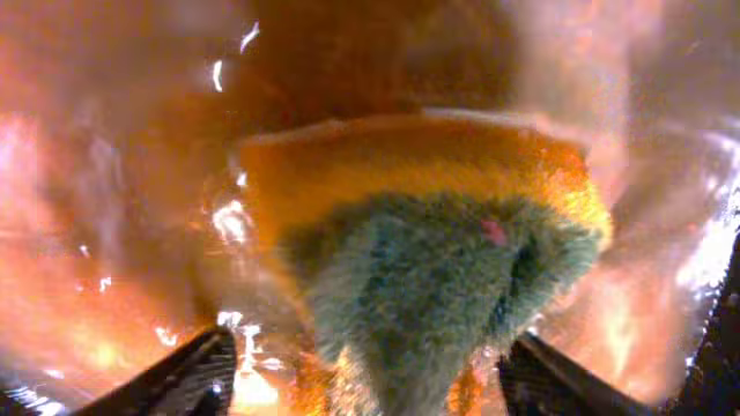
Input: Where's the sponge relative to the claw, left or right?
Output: Right, that's it.
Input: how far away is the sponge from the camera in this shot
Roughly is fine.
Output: Looks like 66 mm.
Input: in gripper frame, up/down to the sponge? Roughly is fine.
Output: Shift 41 mm up to line up.
